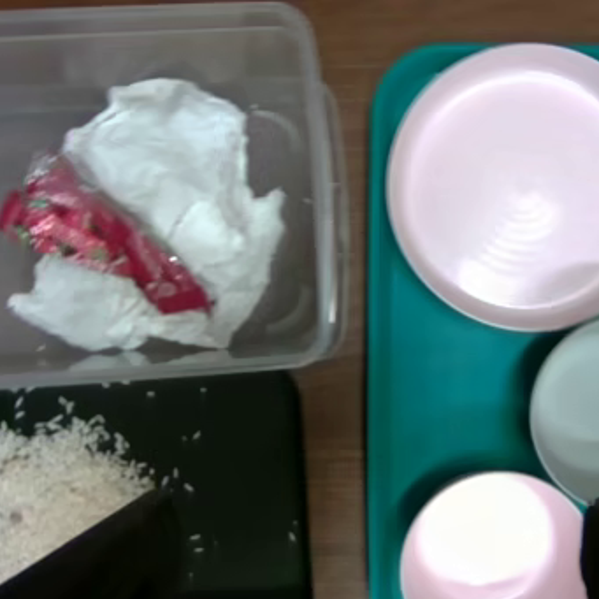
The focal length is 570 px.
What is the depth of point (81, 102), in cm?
37.2
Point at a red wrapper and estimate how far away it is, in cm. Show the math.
Position in the image: (60, 216)
Edges: (25, 190), (208, 298)
Apparent span = √((208 − 25)² + (298 − 190)²) = 212 px
True span ≈ 12.5 cm
Depth = focal length × true span ÷ apparent span = 570 × 12.5 ÷ 212 = 33.6 cm
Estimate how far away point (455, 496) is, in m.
0.36
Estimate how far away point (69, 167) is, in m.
0.34
